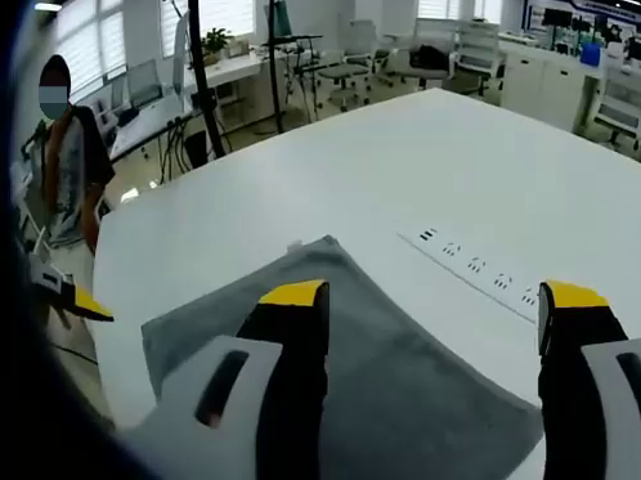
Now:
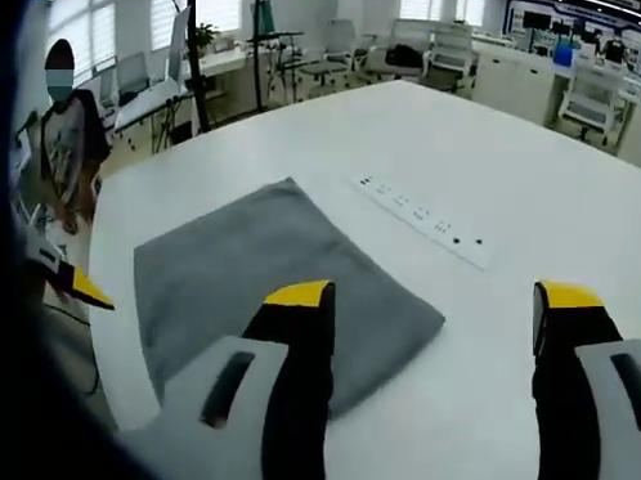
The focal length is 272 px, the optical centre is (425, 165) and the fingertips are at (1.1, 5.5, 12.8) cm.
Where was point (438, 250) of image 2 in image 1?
[505, 314]
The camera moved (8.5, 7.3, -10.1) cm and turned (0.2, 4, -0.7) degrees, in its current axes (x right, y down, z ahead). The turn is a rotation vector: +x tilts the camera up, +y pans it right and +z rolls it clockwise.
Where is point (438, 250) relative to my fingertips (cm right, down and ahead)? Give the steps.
Match in image 1: (505, 314)
Lens distortion: too large to triangulate
Estimated depth ≈ 36.8 cm
Right of the camera ≈ 1.9 cm
Down from the camera ≈ 12.0 cm
From the fingertips = (right, down, depth) − fingertips = (1.9, 12.0, 36.8) − (1.1, 5.5, 12.8) = (0.8, 6.5, 24.0) cm
Between the fingers? no
